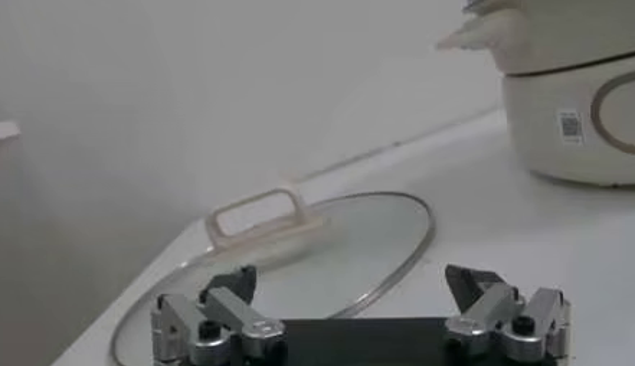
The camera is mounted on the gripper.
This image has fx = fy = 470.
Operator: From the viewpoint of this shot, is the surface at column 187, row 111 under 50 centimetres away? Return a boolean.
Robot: false
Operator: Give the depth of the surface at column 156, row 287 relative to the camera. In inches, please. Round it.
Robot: Relative to the camera, the surface at column 156, row 287 sits at a depth of 20 inches.
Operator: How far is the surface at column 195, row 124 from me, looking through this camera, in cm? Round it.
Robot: The distance from the camera to the surface at column 195, row 124 is 74 centimetres.
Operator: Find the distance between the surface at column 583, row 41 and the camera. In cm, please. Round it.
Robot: Seen from the camera, the surface at column 583, row 41 lies at a depth of 28 centimetres.
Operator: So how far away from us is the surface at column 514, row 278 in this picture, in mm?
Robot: Along the camera's viewing axis, the surface at column 514, row 278 is 263 millimetres out.
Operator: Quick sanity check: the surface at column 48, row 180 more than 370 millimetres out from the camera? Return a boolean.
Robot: true
